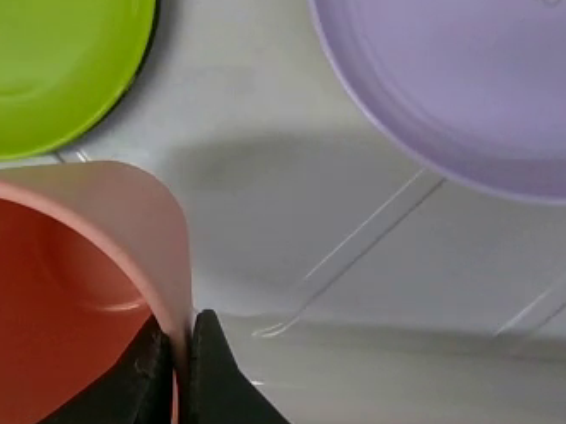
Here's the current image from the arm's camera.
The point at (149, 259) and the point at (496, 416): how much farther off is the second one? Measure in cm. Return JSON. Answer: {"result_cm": 18.3}
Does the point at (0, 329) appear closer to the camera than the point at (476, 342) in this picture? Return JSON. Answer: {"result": true}
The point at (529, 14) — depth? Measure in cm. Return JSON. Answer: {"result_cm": 28.6}
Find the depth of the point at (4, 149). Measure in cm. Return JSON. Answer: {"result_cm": 29.8}
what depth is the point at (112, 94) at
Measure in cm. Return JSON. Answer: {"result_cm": 29.2}
